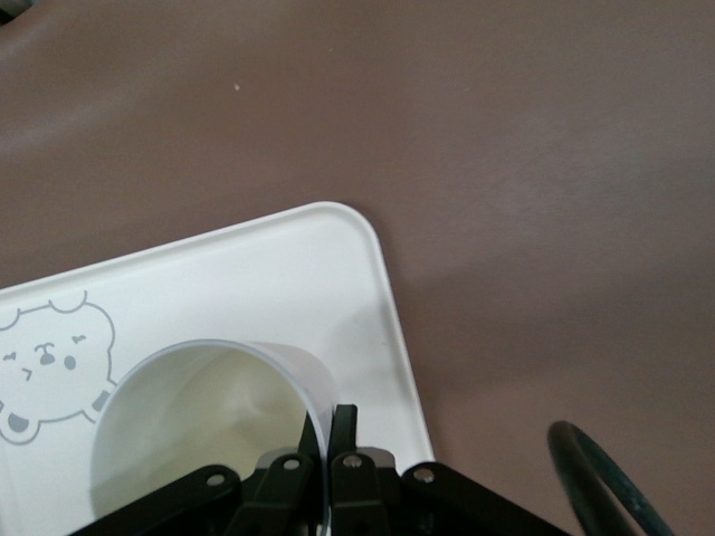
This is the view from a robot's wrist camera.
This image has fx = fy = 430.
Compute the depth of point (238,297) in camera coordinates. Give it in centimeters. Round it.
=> 28 centimeters
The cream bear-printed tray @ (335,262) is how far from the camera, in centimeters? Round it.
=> 27 centimeters
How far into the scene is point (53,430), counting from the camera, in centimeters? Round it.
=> 29 centimeters
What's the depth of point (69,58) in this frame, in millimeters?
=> 288 millimeters
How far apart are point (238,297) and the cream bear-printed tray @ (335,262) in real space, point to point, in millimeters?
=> 67 millimeters
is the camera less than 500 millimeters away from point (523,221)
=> yes
